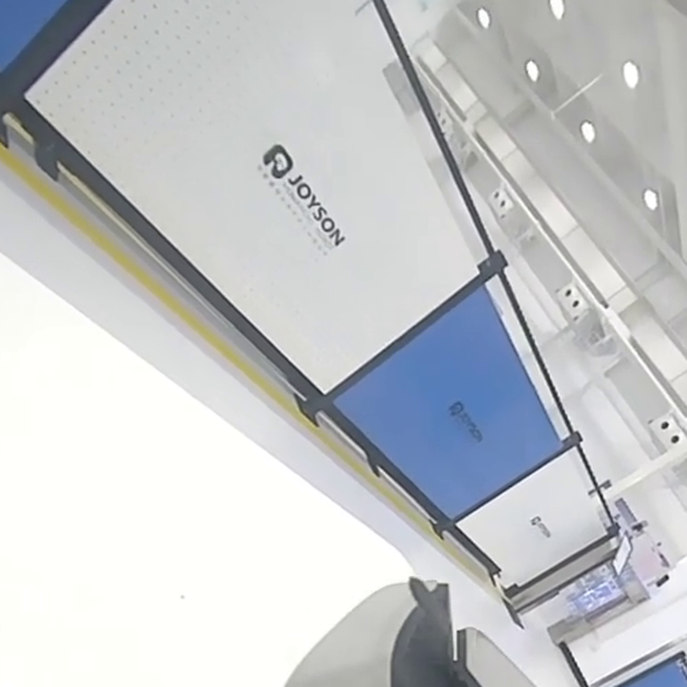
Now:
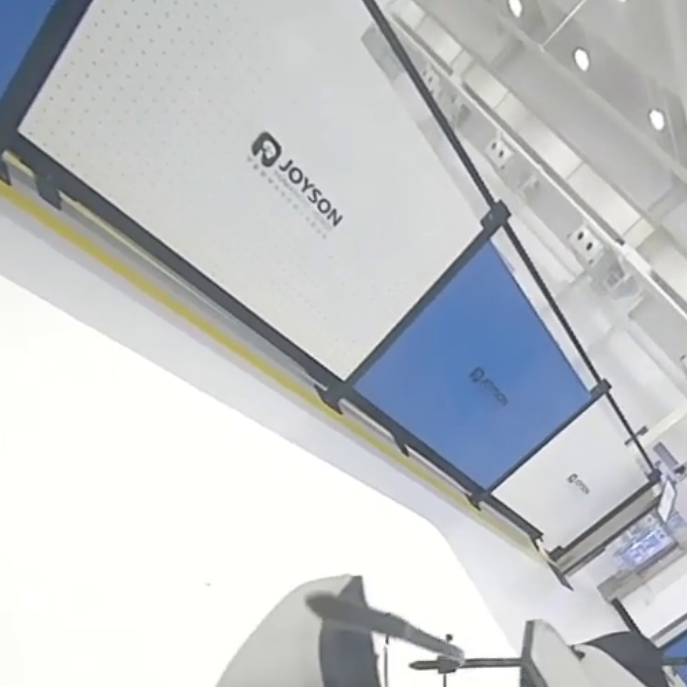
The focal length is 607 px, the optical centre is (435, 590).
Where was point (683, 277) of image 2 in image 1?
[659, 347]
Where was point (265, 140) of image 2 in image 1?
[278, 152]
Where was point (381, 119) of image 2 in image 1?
[396, 154]
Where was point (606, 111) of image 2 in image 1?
[605, 183]
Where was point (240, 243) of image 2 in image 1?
[240, 246]
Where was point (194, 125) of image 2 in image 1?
[210, 126]
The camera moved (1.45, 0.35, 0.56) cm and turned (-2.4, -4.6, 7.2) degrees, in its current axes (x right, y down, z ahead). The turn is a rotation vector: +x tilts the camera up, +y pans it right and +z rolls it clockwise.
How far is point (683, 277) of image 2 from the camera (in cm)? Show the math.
Same point in image 1: (659, 347)
Lens distortion: small
With the camera's turn undone = (659, 347) rotated by (2.4, 4.6, -7.2) degrees = (685, 278)
Shift in x = 685 - 683 = 2 px, too small to triangulate
Estimated depth ≈ 438.8 cm
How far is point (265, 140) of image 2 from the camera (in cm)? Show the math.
Same point in image 1: (278, 152)
Lens distortion: small
With the camera's turn undone = (278, 152) rotated by (2.4, 4.6, -7.2) degrees = (270, 143)
Shift in x = 270 - 265 = 5 px, too small to triangulate
Estimated depth ≈ 142.2 cm
